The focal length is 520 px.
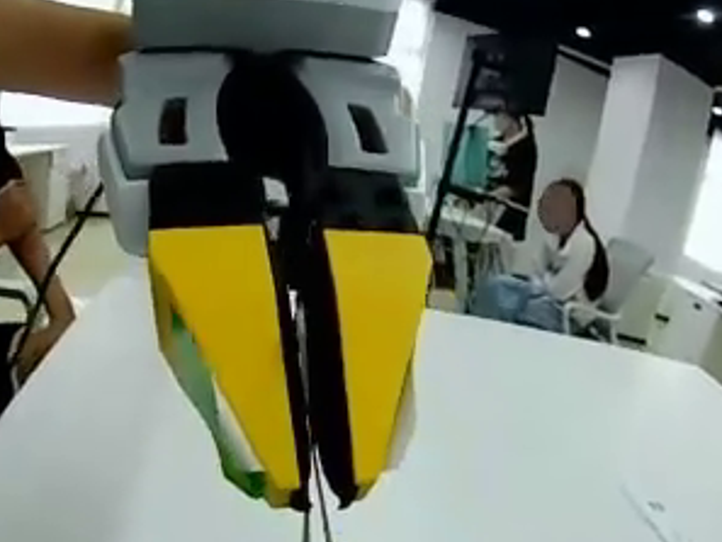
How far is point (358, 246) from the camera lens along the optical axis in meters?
0.09

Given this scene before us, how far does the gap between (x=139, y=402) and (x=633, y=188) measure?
13.678 ft

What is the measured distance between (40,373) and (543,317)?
80.97 inches

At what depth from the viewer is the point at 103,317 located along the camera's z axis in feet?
1.82

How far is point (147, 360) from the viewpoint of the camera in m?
0.47

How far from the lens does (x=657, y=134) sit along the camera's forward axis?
3.63m

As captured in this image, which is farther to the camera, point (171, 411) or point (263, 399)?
point (171, 411)

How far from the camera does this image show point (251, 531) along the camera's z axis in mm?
286

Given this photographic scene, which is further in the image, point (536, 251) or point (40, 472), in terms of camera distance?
point (536, 251)

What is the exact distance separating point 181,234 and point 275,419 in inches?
1.47

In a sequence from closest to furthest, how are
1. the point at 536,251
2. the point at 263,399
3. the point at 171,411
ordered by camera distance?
the point at 263,399
the point at 171,411
the point at 536,251

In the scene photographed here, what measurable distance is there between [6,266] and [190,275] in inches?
141.06

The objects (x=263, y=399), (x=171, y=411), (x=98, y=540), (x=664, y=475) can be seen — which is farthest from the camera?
(x=664, y=475)

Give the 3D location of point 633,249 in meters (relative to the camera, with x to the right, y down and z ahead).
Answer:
(1.360, -0.180, 2.347)

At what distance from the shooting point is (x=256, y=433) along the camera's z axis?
67mm

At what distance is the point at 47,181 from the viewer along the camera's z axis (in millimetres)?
3492

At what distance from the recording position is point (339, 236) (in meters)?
0.09

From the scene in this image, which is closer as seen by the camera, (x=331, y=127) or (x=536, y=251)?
(x=331, y=127)

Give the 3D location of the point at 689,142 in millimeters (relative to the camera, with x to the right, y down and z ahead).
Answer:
(2755, -1282, 3676)

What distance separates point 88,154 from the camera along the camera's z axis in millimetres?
3953

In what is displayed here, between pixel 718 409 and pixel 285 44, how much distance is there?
937mm

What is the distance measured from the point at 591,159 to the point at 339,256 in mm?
5002

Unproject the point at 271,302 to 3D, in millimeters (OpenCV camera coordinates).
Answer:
(-14, 5, 80)
